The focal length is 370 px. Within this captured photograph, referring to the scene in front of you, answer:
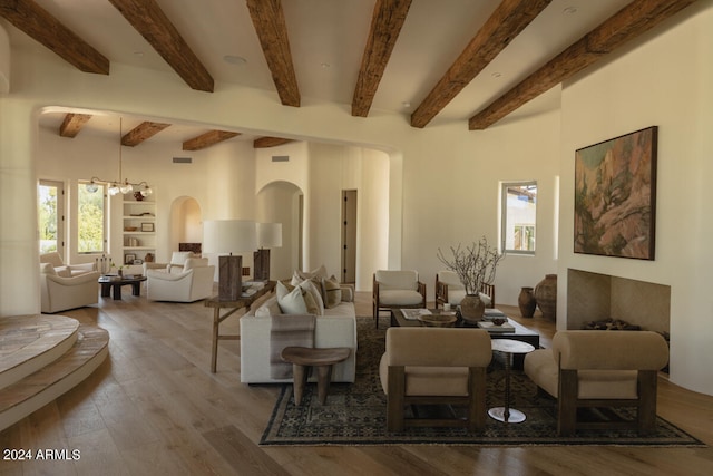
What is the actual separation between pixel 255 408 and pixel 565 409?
2.27 metres

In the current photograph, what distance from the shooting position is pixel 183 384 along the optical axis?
3396 mm

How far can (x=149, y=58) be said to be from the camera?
4719 millimetres

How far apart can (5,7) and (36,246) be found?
273cm

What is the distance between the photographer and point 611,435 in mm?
2594

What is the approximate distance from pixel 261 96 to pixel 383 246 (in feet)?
14.3

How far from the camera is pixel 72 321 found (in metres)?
4.50

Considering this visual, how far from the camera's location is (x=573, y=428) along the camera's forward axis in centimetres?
257

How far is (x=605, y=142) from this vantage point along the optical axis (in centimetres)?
434

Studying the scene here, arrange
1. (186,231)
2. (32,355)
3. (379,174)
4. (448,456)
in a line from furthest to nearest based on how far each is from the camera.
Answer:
(186,231)
(379,174)
(32,355)
(448,456)

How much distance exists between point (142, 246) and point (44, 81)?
6.20 m

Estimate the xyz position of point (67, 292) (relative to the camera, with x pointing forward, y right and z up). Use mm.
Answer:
(6195, -4789, -904)

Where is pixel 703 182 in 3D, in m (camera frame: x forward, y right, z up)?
(3.29, 3.06, 0.49)

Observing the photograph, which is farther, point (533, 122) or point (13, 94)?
point (533, 122)

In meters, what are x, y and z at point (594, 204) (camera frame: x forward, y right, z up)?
(4.53, 2.88, 0.40)

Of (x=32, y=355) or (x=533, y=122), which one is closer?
(x=32, y=355)

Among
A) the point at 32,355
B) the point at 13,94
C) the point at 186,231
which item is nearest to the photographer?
the point at 32,355

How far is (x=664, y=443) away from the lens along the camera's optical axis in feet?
8.20

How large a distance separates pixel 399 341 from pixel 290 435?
3.25 feet

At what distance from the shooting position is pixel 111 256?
9492mm

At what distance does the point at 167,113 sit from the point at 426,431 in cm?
505

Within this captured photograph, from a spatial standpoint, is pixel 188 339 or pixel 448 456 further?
pixel 188 339

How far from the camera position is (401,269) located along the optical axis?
277 inches
